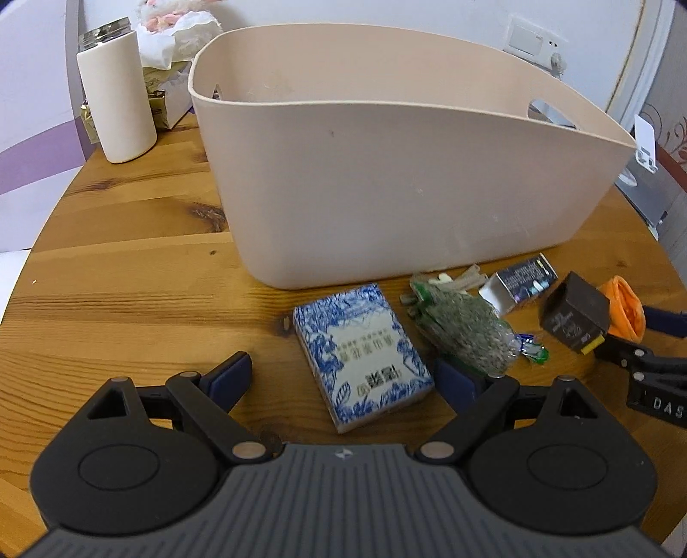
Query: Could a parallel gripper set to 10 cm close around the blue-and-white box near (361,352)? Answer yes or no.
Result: Yes
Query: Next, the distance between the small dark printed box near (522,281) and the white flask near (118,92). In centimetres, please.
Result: Approximately 38 cm
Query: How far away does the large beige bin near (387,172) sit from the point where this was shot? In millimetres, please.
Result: Approximately 119 mm
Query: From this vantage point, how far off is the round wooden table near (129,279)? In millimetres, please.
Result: Approximately 184 mm
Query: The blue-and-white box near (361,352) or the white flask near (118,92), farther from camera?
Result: The white flask
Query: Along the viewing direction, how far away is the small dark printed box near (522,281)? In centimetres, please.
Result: Approximately 18 cm
